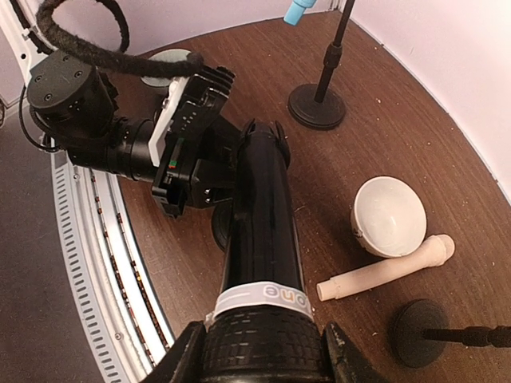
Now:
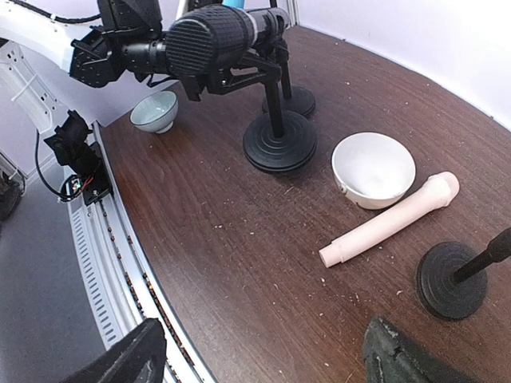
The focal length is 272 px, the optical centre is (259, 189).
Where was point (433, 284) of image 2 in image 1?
[405, 335]
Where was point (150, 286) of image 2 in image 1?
[139, 278]
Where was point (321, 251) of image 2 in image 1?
[319, 285]
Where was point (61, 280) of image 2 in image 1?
[38, 246]
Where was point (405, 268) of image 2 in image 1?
[385, 313]
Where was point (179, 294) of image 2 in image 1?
[170, 294]
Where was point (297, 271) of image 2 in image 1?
hidden
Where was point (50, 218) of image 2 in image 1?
[29, 167]
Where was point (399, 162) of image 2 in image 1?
[413, 219]
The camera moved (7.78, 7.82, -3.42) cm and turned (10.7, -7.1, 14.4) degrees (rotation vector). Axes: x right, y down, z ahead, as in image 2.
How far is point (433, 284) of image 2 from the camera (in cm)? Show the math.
Match in image 1: (405, 335)
Lens distortion: too large to triangulate
Depth ≈ 27.4 cm
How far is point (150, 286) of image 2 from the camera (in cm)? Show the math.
Match in image 1: (139, 278)
Lens distortion: too large to triangulate
Depth ≈ 36.6 cm
